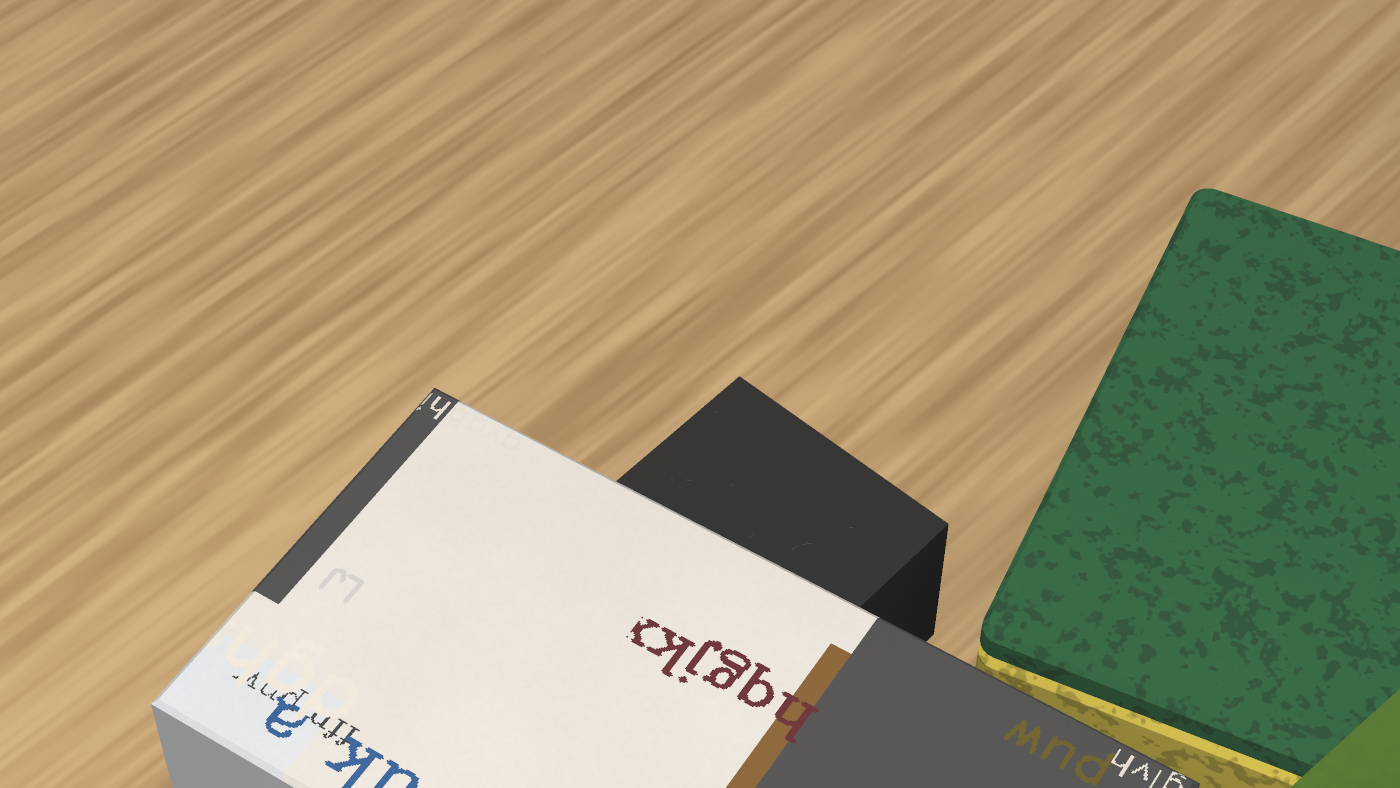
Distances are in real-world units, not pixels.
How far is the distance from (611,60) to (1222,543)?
0.593ft

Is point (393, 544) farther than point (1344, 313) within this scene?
No

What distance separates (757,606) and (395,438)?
0.198 feet

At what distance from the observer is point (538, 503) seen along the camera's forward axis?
1.333 feet

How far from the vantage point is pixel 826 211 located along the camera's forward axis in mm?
543

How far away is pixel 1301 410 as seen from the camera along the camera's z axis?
1.529 feet

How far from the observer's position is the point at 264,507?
0.497 m

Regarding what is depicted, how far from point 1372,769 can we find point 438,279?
0.292 metres

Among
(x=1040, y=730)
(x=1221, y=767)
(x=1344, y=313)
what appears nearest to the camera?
(x=1040, y=730)

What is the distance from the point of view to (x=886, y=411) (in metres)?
0.512

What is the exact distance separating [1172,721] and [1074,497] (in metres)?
0.042

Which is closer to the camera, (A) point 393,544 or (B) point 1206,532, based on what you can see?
(A) point 393,544

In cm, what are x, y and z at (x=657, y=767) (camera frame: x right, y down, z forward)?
(-0.6, 5.0, 37.9)

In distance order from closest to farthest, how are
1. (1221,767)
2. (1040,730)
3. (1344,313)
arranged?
(1040,730), (1221,767), (1344,313)

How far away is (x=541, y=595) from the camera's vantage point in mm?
396

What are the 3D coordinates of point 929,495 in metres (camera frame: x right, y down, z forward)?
(0.041, 0.018, 0.500)

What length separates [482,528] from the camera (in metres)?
0.404

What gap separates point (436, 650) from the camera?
390mm

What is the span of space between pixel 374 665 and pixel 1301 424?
0.165m

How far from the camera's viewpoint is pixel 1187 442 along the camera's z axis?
462 mm

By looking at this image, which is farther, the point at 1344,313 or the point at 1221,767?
the point at 1344,313

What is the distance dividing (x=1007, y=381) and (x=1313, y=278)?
2.41 inches

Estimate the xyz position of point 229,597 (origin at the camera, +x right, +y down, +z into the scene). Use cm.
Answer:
(-8.1, 3.5, 48.5)
